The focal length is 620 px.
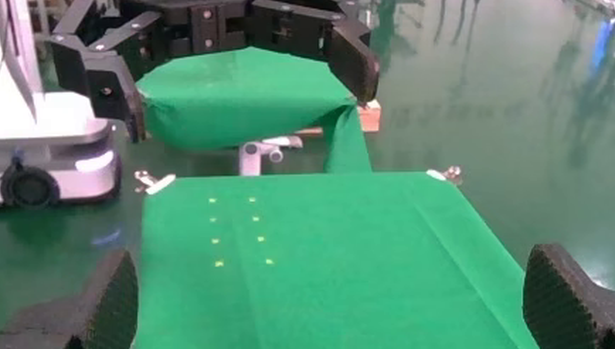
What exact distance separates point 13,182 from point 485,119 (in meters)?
1.90

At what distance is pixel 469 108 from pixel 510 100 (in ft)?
0.75

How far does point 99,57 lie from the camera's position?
26.4 centimetres

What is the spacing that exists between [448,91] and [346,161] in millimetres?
1704

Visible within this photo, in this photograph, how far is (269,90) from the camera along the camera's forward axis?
4.637 ft

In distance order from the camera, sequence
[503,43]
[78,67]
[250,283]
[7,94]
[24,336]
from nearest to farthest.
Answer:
[24,336], [78,67], [250,283], [7,94], [503,43]

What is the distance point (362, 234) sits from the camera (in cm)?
94.3

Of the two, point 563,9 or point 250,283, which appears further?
point 563,9

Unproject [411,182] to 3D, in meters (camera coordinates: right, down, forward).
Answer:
(0.181, 0.015, 1.090)

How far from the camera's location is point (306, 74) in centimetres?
150.5

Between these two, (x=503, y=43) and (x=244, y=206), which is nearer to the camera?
(x=244, y=206)

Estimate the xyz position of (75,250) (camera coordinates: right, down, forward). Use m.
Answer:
(-0.661, 0.216, 1.731)

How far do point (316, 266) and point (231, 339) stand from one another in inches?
7.41

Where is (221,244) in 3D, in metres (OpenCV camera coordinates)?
(-0.128, 0.105, 0.909)

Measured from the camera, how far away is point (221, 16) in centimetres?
30.8

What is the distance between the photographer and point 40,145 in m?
1.79

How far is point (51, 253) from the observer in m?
1.72

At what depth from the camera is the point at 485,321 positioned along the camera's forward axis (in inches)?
30.66

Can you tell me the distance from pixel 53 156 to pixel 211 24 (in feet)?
5.45

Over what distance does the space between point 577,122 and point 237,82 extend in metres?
1.82

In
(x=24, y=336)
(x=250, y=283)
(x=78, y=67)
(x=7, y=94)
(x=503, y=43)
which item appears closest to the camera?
(x=24, y=336)

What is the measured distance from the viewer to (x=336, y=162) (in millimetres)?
1442

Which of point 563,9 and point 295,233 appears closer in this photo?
point 295,233
